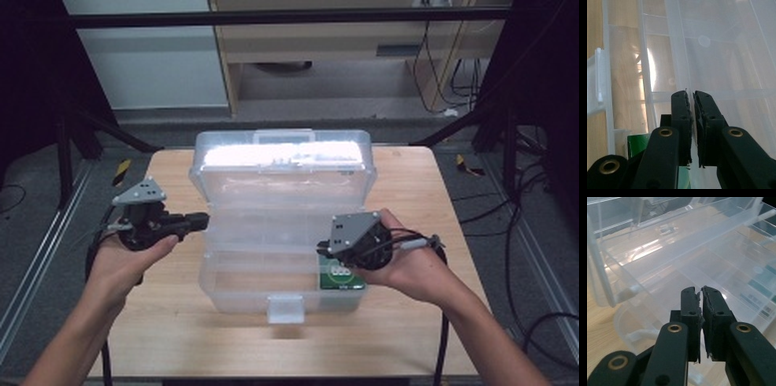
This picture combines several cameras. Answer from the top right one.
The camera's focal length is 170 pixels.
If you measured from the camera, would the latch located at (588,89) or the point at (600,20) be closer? the latch located at (588,89)
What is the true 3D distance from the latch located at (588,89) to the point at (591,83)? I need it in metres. ~0.008 m
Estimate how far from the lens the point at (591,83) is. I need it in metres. ~0.194 m
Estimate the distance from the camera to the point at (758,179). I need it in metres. ~0.048 m
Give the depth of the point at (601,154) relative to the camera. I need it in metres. ~0.231 m
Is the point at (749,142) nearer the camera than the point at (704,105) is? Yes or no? yes
